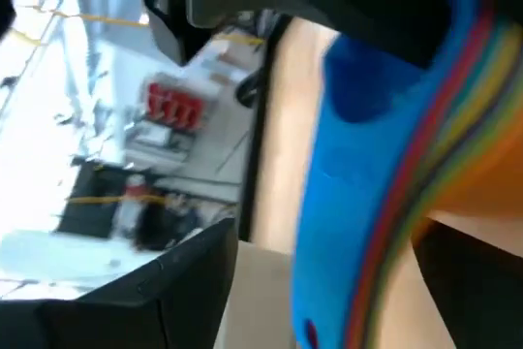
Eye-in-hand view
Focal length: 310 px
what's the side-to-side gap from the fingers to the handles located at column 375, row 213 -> About 0.4 in right.
